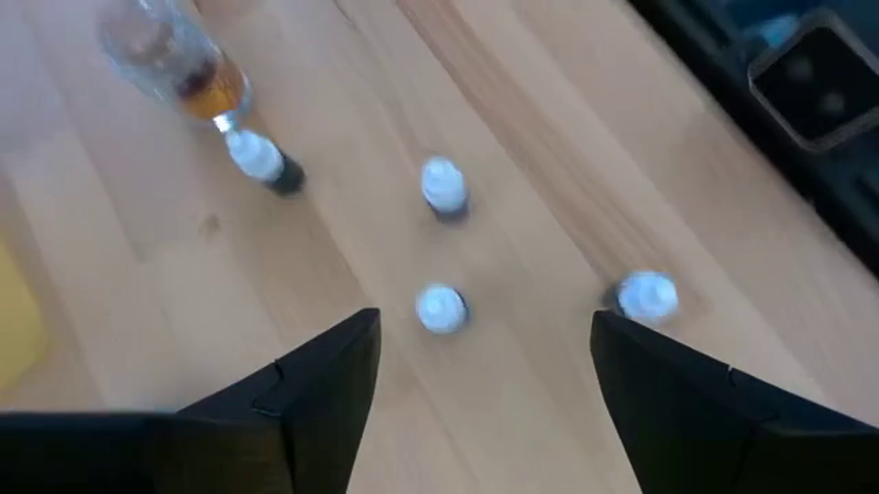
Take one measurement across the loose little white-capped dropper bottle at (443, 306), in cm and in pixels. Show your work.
Real span ≈ 1.8 cm
Edge pixels: (424, 326), (458, 292)
Span in the image = √((458 - 424)² + (326 - 292)²) = 48 px
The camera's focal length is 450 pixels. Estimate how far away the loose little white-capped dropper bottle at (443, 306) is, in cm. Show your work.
Distance from the camera = focal length · real span / span in the image = 450 · 1.8 / 48 = 16.9 cm
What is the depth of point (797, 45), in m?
0.166
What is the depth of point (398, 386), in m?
0.204
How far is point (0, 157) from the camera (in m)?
0.254
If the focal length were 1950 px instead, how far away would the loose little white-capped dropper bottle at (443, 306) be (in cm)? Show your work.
Distance from the camera = focal length · real span / span in the image = 1950 · 1.8 / 48 = 73.1 cm
